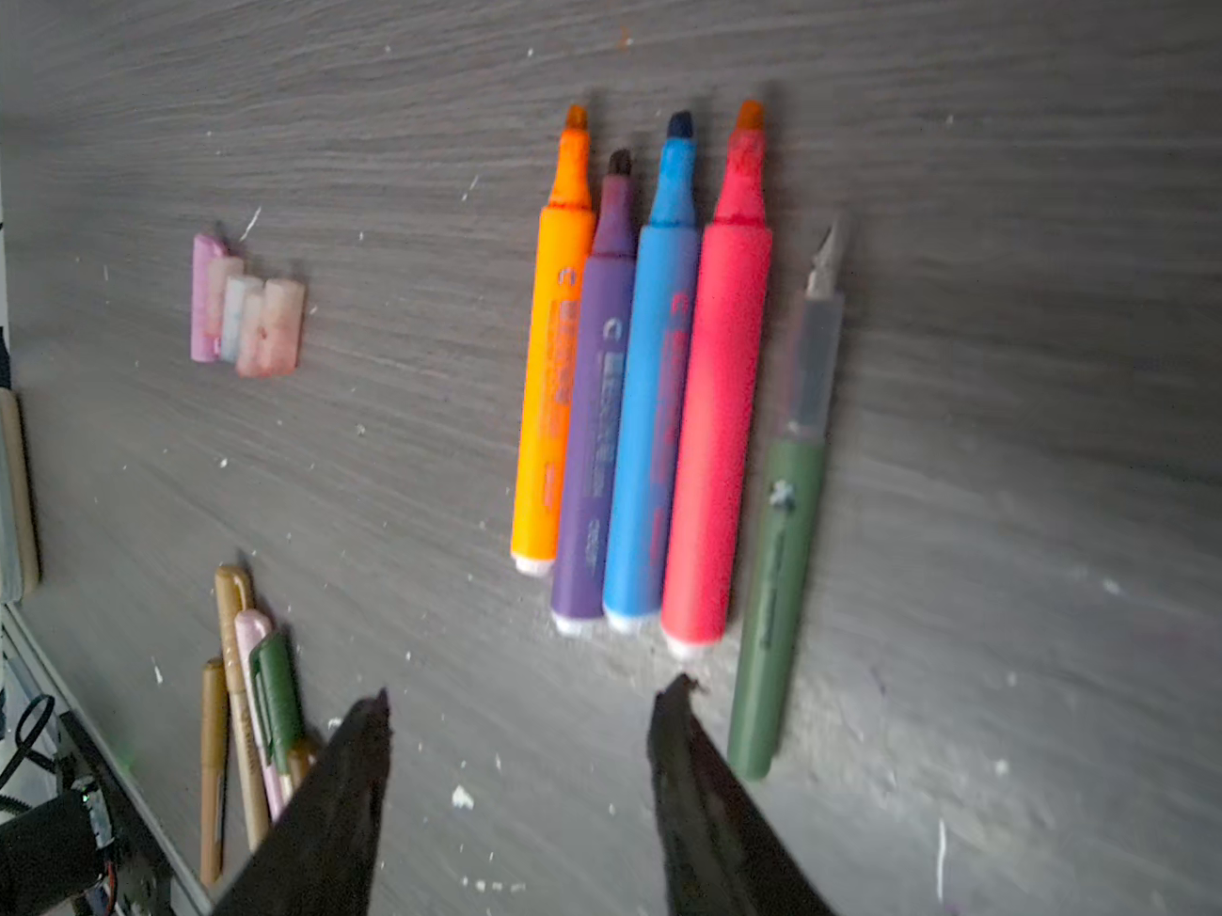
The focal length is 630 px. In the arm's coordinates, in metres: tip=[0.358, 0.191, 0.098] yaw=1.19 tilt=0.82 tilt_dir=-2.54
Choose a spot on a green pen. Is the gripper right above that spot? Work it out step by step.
Green pen: at (797, 454)
Where the gripper would land: (722, 581)
Gap right in the picture ≈ 0.014 m
Gap up in the picture ≈ 0.028 m
Picture right, in the arm's axes = (cos(yaw), sin(yaw)) = (cos(1.19), sin(1.19)) = (0.372, 0.928)
Picture up, in the arm's axes = (-sin(yaw), cos(yaw)) = (-0.928, 0.372)
Move = gap right × picture right + gap up × picture up = 0.014 × (0.372, 0.928) + 0.028 × (-0.928, 0.372) = (-0.021, 0.023) m
Target = tip + move = (0.358, 0.191) + (-0.021, 0.023) = (0.337, 0.214) m
Distance to move = √((-0.021)² + 0.023²) = 0.031 m
Lined up (within 0.02 m)? 0.031 ≥ 0.02, so no
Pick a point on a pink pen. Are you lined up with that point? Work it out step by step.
Pink pen: at (251, 623)
Where the gripper would land: (722, 581)
Gap right in the picture ≈ -0.230 m
Gap up in the picture ≈ -0.074 m
Picture right, in the arm's axes = (cos(yaw), sin(yaw)) = (cos(1.19), sin(1.19)) = (0.372, 0.928)
Picture up, in the arm's axes = (-sin(yaw), cos(yaw)) = (-0.928, 0.372)
Move = gap right × picture right + gap up × picture up = -0.230 × (0.372, 0.928) + (-0.074) × (-0.928, 0.372) = (-0.017, -0.241) m
Target = tip + move = (0.358, 0.191) + (-0.017, -0.241) = (0.341, -0.050) m
Distance to move = √((-0.017)² + (-0.241)²) = 0.242 m
Lined up (within 0.02 m)? 0.242 ≥ 0.02, so no
